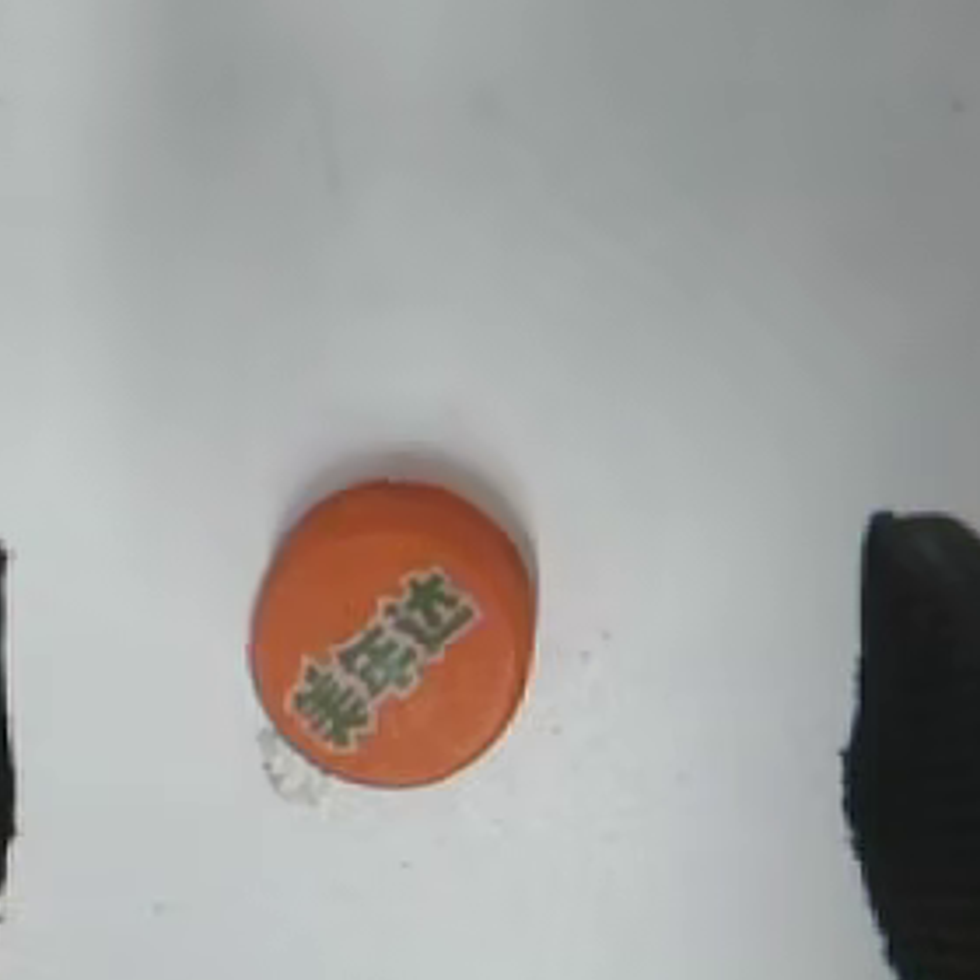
<question>For a two-finger grasp, how wide is the cap in cm?</question>
<answer>2.8</answer>
